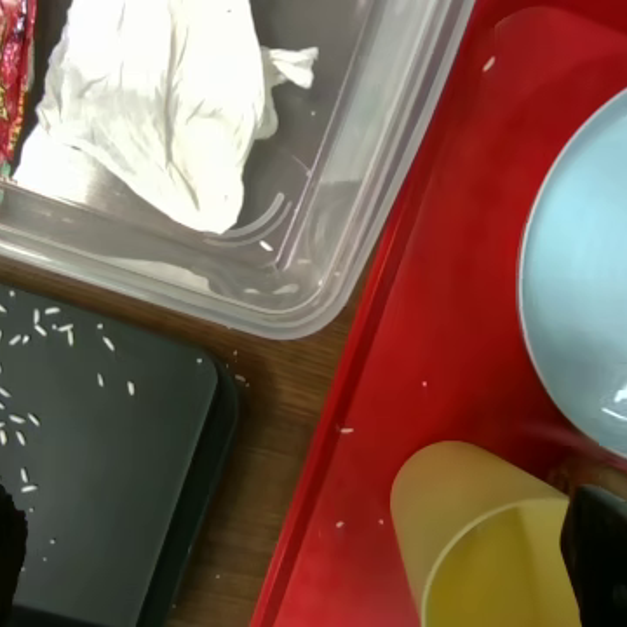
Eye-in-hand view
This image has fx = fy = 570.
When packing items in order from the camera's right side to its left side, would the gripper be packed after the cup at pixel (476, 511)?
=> yes
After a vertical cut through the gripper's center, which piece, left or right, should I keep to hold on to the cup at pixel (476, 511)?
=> right
